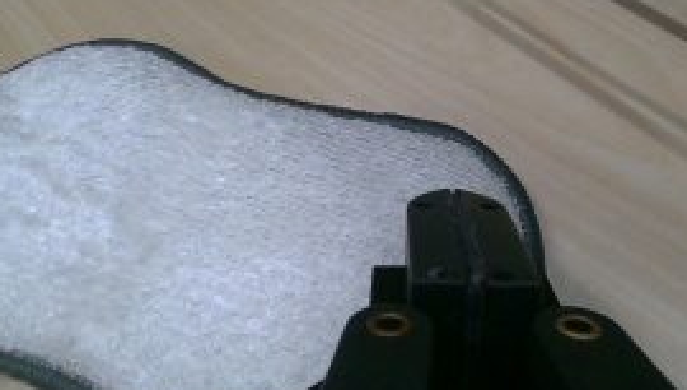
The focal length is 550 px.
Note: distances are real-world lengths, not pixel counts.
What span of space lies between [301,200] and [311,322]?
0.033 m

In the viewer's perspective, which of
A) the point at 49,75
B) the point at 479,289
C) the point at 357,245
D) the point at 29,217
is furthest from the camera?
the point at 49,75

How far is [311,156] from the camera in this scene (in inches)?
5.60

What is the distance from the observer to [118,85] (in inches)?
6.63

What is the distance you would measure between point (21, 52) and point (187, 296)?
11.9 centimetres

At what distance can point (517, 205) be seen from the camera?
12.9 cm

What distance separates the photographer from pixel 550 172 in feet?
0.454

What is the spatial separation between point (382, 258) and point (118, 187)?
0.077 m

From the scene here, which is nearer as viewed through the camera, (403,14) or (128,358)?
(128,358)

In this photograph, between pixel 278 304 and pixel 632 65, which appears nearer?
pixel 278 304

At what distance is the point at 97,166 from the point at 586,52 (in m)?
0.141

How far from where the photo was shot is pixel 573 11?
0.538ft

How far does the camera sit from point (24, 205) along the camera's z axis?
151 mm

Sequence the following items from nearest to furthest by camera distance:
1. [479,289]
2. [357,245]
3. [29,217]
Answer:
[479,289], [357,245], [29,217]

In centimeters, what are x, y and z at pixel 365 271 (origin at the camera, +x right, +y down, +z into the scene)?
(0.5, 1.6, 11.3)

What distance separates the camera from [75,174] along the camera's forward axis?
15.4 centimetres

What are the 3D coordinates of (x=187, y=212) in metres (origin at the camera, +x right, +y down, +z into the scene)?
(-0.039, 0.005, 0.144)

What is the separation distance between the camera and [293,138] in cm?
15.1

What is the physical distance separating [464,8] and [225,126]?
8.3cm

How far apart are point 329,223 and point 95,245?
0.061 metres

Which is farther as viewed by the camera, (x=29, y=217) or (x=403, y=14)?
(x=403, y=14)

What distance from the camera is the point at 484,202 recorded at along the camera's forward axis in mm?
98

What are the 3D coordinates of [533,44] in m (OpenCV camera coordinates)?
(0.057, -0.045, 0.160)
